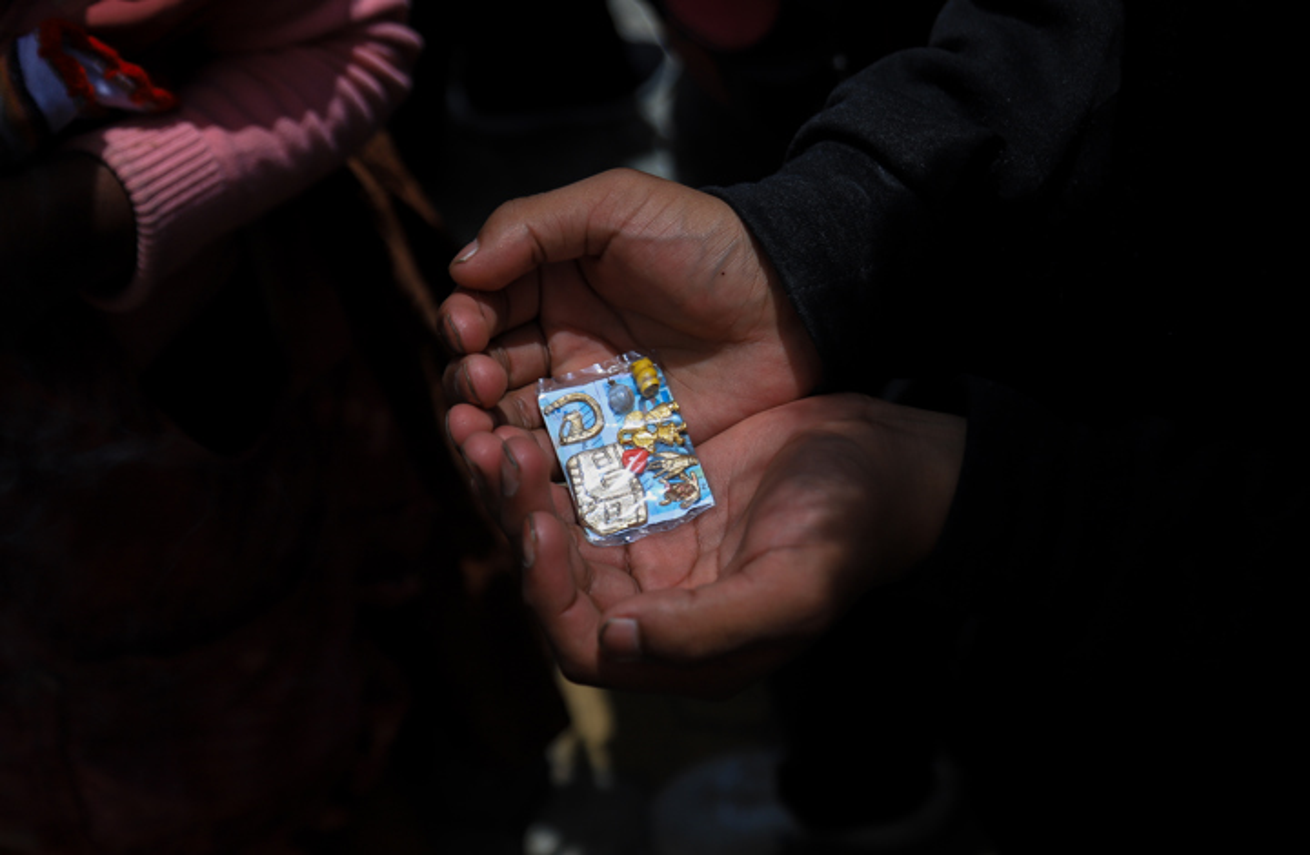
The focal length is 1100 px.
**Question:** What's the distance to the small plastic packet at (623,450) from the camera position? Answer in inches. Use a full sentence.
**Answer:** Looking through the camera, the small plastic packet at (623,450) is about 11.7 in away.

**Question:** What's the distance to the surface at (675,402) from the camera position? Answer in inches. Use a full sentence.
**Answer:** Looking through the camera, the surface at (675,402) is about 12.0 in away.

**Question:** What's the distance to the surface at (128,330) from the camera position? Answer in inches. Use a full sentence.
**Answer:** Looking through the camera, the surface at (128,330) is about 11.1 in away.

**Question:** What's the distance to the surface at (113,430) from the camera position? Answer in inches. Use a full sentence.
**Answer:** Looking through the camera, the surface at (113,430) is about 10.6 in away.

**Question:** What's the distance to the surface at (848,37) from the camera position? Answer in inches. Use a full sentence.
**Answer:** Looking through the camera, the surface at (848,37) is about 13.2 in away.

